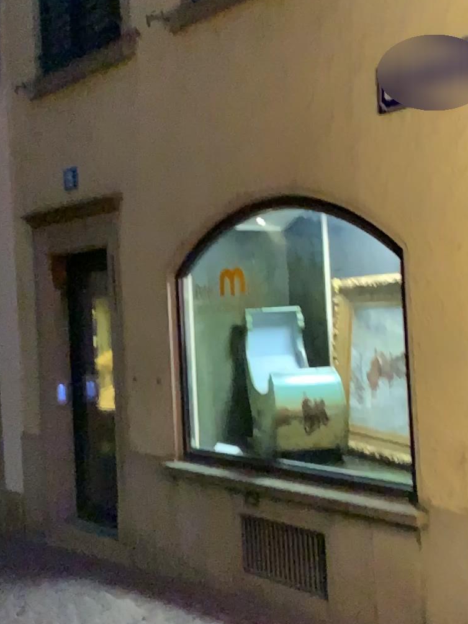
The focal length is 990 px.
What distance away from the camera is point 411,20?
13.8ft

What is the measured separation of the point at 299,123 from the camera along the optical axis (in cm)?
481

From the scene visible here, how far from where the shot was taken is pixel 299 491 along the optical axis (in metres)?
4.88

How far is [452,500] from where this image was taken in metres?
4.12

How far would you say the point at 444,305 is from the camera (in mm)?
4127
